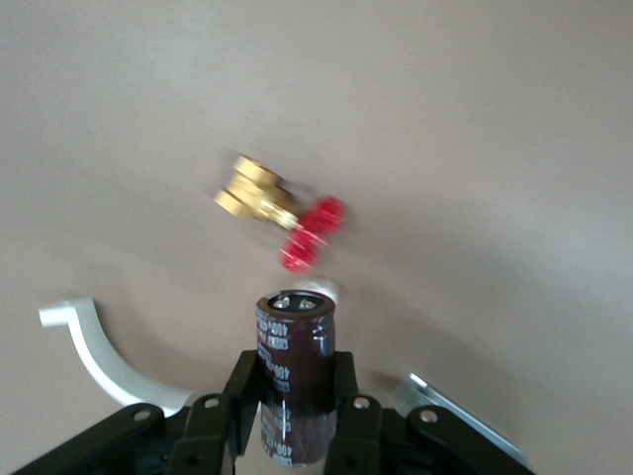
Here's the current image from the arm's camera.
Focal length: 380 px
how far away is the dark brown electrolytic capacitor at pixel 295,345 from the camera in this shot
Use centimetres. The depth is 13.8 cm.
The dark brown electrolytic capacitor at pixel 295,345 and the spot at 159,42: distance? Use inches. The distance is about 8.4 in.
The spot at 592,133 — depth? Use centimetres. 24.3 cm, roughly.
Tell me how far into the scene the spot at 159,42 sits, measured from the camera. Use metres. Depth: 0.239 m.
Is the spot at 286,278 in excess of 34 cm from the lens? no
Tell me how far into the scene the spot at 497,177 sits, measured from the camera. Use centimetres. 25.0 cm or so.
